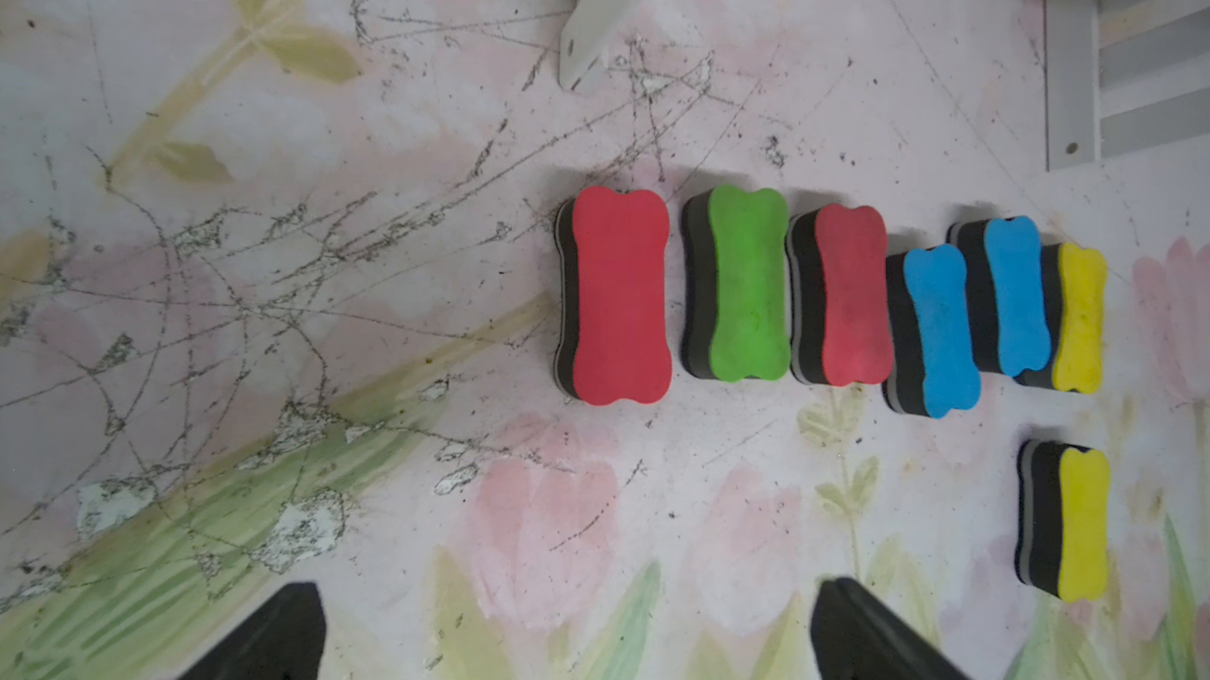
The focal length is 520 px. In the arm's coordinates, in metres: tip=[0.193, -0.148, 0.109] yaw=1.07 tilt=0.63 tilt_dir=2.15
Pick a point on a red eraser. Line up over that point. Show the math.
Red eraser: at (611, 229)
Where the gripper would land: (481, 490)
Offset right in the picture ≈ 0.041 m
Offset up in the picture ≈ 0.086 m
Picture right, in the arm's axes = (cos(yaw), sin(yaw)) = (cos(1.07), sin(1.07)) = (0.480, 0.877)
Picture up, in the arm's axes = (-sin(yaw), cos(yaw)) = (-0.877, 0.480)
Move = offset right × picture right + offset up × picture up = 0.041 × (0.480, 0.877) + 0.086 × (-0.877, 0.480) = (-0.056, 0.077) m
Goal = tip + move = (0.193, -0.148) + (-0.056, 0.077) = (0.137, -0.071) m
Distance to move = √((-0.056)² + 0.077²) = 0.095 m
Lined up already (within 0.02 m)? 0.095 ≥ 0.02, so no
